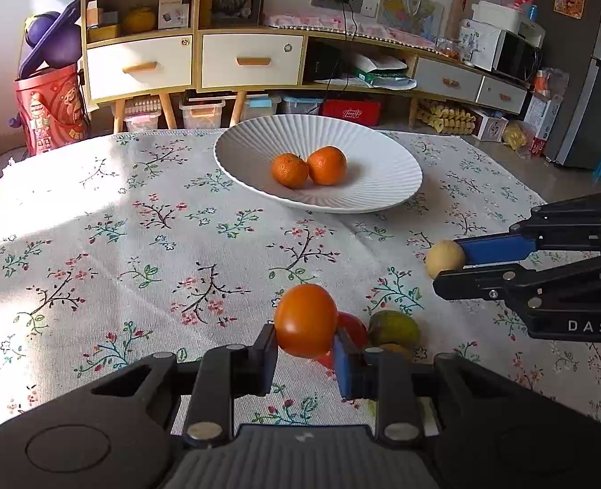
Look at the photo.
Estimate, in the real 3D scene, the distance from point (x=471, y=245) to the smooth orange fruit at pixel (x=306, y=319). Round it. Tell me briefly.
=> approx 12 cm
Estimate, in the real 3D scene, the distance from the red bin at pixel (x=52, y=107) to point (x=111, y=66). Round it. Tell me briefly.
=> approx 25 cm
Estimate, in the real 3D scene, the distance from the floral cloth at pixel (x=133, y=242) to the green fruit at pixel (x=393, y=329). Round it. Tell me briefly.
=> approx 21 cm
Estimate, in the real 3D scene, the distance from point (x=185, y=455) to the white ribbed plate at pixel (x=372, y=192). Round it. Tell me briefly.
=> approx 30 cm
Estimate, in the real 3D scene, the distance from point (x=103, y=224) to point (x=227, y=28). Round it. Tell me briefly.
=> approx 98 cm
Estimate, in the real 3D scene, the distance from point (x=373, y=47) to point (x=129, y=224). Round it. Tell me briefly.
=> approx 142 cm
How far does the green fruit at pixel (x=393, y=329) lie from the point of view of this shot? Round it. Tell me briefly.
=> Approximately 19 cm.
What's the camera depth reading for point (x=471, y=245)? Round it. Answer in a sentence.
=> I'd say 19 cm.
